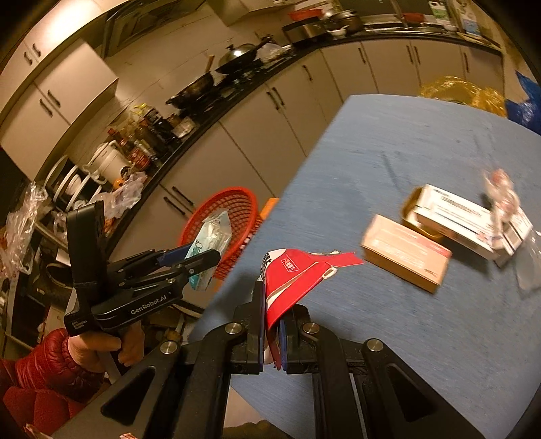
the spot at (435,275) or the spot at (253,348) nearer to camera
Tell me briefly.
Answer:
That's the spot at (253,348).
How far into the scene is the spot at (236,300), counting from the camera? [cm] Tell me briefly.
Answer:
It's 29 centimetres away.
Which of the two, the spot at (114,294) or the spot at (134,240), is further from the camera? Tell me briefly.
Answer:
The more distant is the spot at (134,240).
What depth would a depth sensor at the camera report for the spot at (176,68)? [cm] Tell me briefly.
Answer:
Looks like 96 centimetres.
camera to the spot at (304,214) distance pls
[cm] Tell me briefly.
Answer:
31 centimetres, roughly.
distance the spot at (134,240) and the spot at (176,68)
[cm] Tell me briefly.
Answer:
My estimate is 117 centimetres.
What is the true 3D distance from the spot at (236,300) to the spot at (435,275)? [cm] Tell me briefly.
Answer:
Just about 26 centimetres.
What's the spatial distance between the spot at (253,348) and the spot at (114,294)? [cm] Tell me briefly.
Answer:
Estimated: 14 centimetres.
